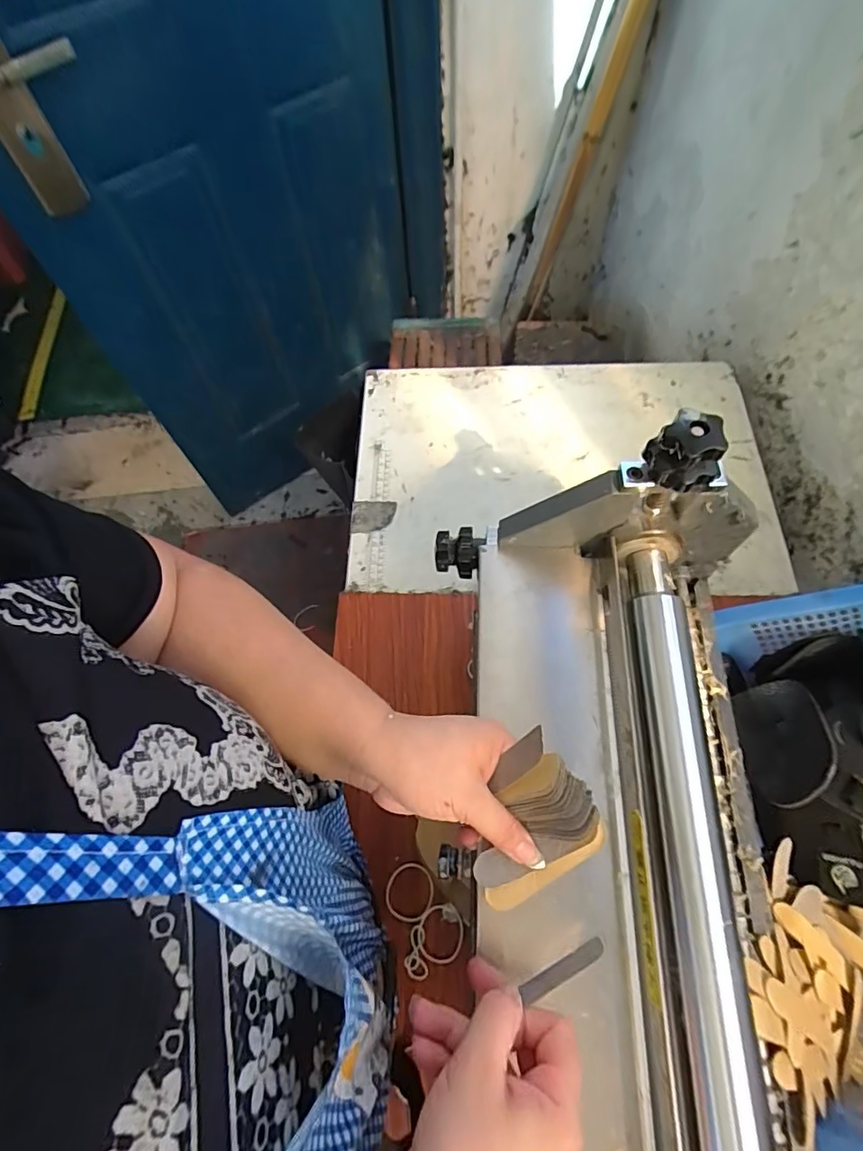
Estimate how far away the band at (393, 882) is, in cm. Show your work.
Opposite edges: (409, 861), (409, 925)
Actual span: about 6.2 cm
Apparent span = 925 - 861 = 64 px
Focal length: about 530 px
Depth = focal length * actual span / apparent span = 530 * 6.2 / 64 = 51.3 cm
